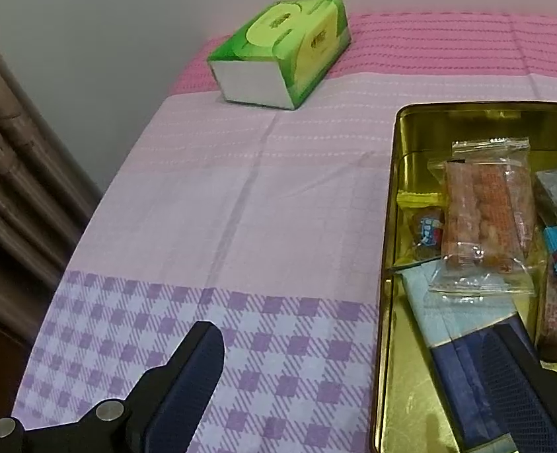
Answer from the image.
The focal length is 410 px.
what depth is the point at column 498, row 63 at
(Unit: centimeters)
Estimated at 34.7 centimetres.
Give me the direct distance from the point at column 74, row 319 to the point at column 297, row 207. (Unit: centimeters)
About 21.2 centimetres.
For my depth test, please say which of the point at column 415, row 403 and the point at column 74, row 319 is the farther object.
Probably the point at column 74, row 319.
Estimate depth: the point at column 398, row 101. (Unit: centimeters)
About 34.9 centimetres.
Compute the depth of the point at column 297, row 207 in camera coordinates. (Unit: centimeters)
Depth: 30.7 centimetres.
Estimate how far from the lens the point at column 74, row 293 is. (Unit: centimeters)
Estimated at 33.0 centimetres.
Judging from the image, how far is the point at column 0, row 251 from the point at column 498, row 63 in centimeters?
99.3 centimetres
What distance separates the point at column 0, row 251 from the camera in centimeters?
I'd estimate 77.6 centimetres.
